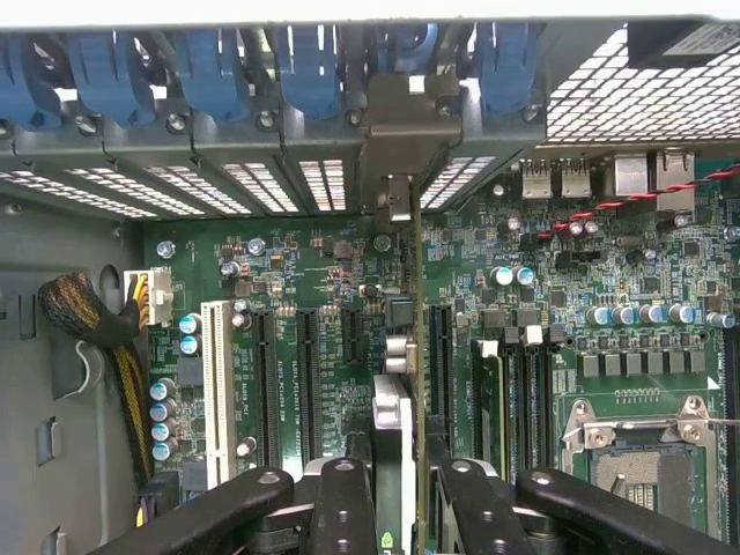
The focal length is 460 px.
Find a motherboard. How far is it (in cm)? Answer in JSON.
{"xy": [576, 349], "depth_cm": 21.8}
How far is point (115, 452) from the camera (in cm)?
19.3
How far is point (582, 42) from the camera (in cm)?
10.2
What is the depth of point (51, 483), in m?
0.15
